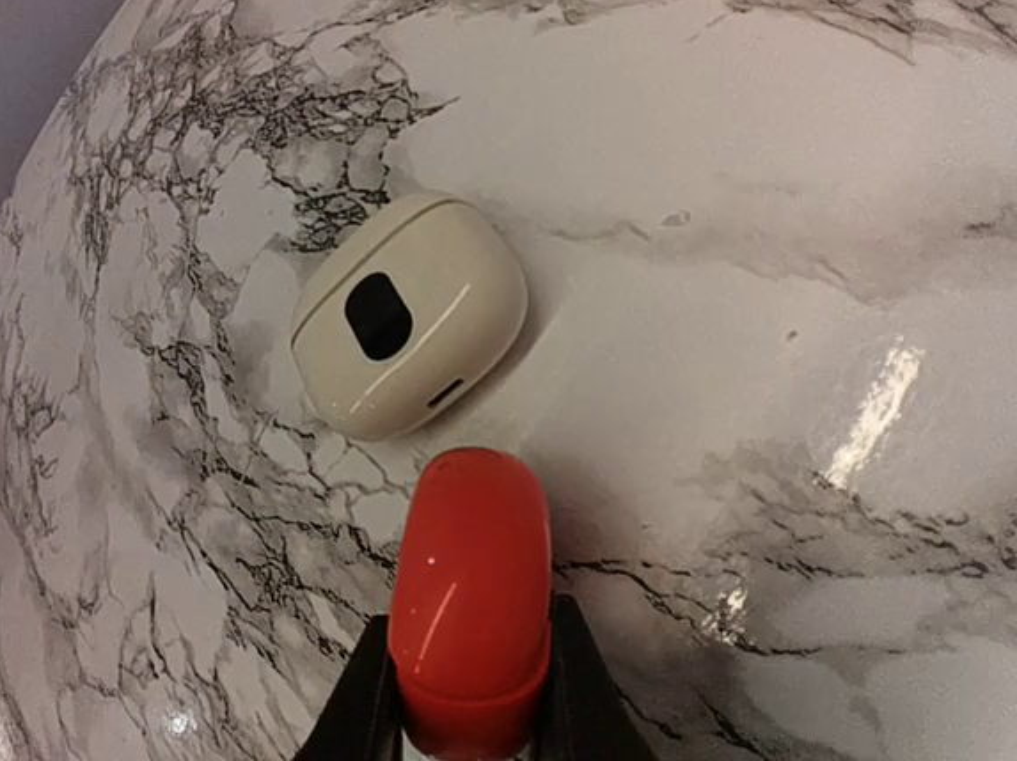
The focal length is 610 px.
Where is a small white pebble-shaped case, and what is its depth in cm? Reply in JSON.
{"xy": [416, 307], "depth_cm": 11.5}
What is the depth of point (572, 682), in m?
0.072
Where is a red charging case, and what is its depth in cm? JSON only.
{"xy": [471, 628], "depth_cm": 6.6}
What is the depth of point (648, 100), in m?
0.128
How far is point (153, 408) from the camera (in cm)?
19.8
